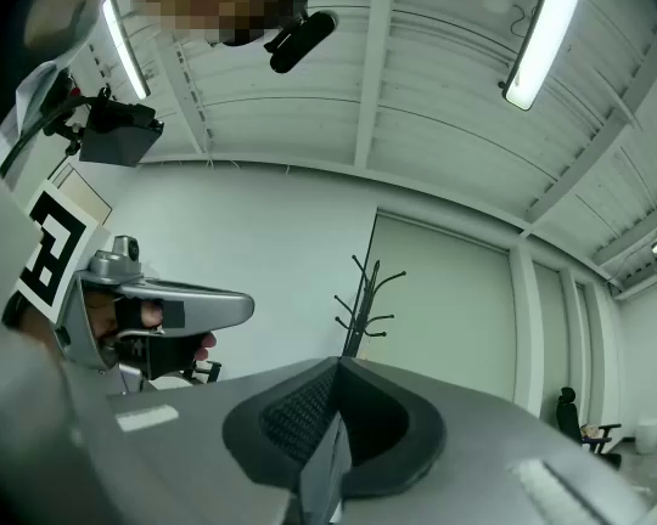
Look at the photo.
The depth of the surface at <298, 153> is 5.5 feet.
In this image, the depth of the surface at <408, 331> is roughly 4.1 feet.
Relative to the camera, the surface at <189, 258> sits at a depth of 4.8 feet.
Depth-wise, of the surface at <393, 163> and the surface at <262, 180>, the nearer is the surface at <393, 163>.
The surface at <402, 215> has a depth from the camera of 5.6 feet.
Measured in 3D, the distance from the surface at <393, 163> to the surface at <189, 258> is 6.8 feet.
